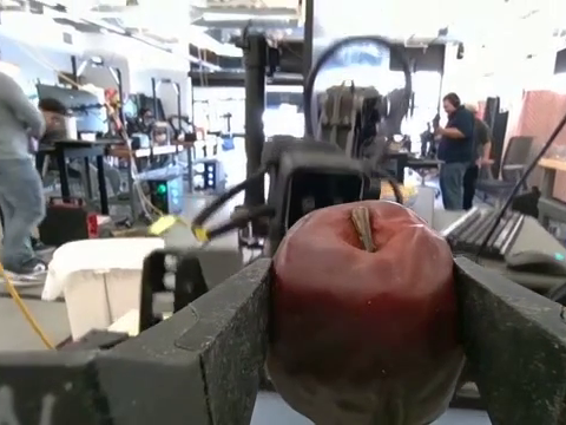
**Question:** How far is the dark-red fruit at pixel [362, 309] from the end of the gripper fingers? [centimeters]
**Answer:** About 1.9cm straight-line.

